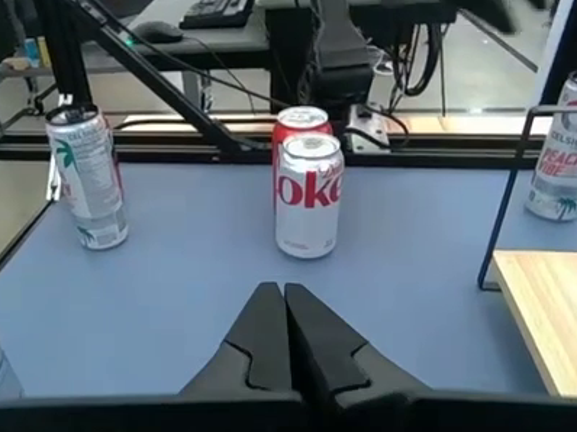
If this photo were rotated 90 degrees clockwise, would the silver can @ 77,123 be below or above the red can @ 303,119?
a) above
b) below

a)

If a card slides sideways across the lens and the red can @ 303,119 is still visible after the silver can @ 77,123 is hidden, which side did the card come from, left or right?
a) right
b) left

b)

